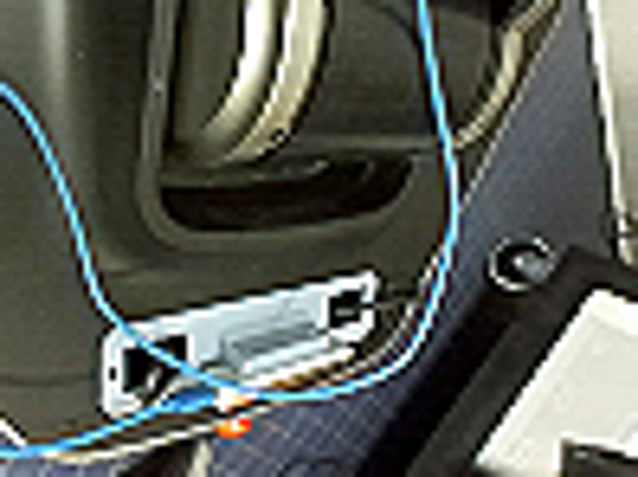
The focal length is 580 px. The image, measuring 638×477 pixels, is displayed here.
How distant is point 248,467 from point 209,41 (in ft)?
2.969

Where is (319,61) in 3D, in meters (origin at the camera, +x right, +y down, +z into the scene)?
(0.000, -0.069, 0.228)

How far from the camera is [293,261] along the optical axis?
374 mm

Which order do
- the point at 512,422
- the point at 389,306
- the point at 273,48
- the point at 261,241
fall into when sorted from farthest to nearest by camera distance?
1. the point at 512,422
2. the point at 389,306
3. the point at 261,241
4. the point at 273,48

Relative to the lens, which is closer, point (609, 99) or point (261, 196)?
point (261, 196)

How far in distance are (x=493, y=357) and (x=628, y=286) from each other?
283 millimetres

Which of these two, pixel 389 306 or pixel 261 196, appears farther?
pixel 389 306

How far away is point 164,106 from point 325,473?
3.539 ft

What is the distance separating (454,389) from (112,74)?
4.485ft

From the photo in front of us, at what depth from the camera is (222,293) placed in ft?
1.118

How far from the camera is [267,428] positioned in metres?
0.996

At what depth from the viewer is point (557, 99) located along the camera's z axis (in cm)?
129.4

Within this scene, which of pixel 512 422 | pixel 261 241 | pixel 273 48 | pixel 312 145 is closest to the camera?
pixel 273 48

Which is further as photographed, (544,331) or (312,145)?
(544,331)

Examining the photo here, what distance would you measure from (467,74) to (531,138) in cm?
105.6

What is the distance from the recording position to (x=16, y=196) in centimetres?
24.3

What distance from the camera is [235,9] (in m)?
0.219

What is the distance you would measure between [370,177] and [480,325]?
43.61 inches

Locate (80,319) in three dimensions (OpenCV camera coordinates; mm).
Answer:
(-120, 41, 281)

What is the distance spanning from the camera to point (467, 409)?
1127 millimetres

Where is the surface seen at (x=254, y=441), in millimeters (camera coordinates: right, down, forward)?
(-111, 347, 977)

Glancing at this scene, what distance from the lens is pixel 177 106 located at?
9.89 inches

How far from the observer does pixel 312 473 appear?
45.24 inches
